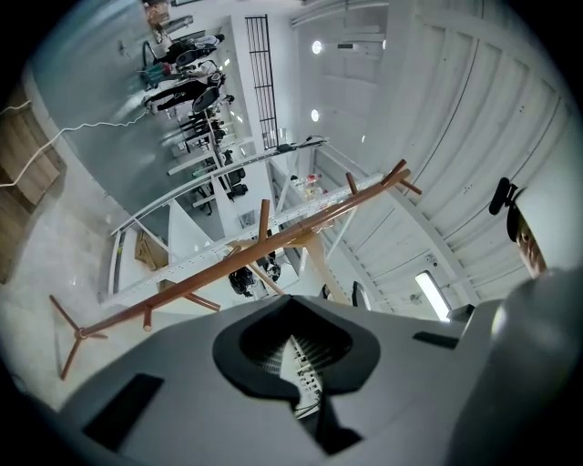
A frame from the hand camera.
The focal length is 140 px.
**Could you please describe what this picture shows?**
It is a tilted, wide-angle view from a gripper in a bright indoor workspace, with a long wooden peg stand crossing the scene and a work area behind it.

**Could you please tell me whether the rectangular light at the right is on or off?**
It is on.

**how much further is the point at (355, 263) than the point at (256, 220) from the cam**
Around 1.72 metres

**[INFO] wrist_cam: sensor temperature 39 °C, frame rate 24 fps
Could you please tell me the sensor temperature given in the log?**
39 °C

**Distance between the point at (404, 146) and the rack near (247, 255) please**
Around 1.88 metres

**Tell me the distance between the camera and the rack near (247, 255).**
Around 0.27 metres

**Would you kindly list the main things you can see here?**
I can see a brown wooden stand with pegs, a white railing, desks, chairs, a pale cable and part of a grey gripper.

